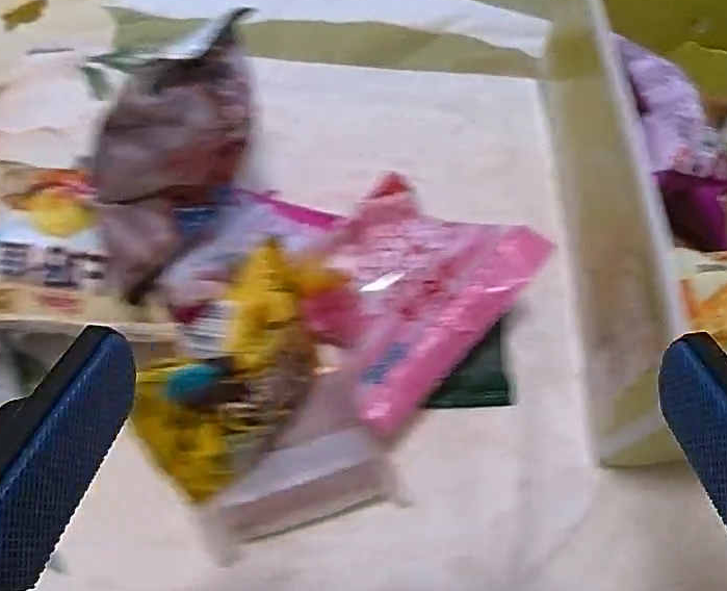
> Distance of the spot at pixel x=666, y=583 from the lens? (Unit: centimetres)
33.6 centimetres
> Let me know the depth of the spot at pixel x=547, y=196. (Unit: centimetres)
42.9 centimetres
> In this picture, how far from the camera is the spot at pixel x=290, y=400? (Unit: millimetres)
301 millimetres
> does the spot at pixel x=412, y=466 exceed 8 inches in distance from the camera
Yep
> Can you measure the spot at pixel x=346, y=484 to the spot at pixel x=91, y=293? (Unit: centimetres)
15.9 centimetres
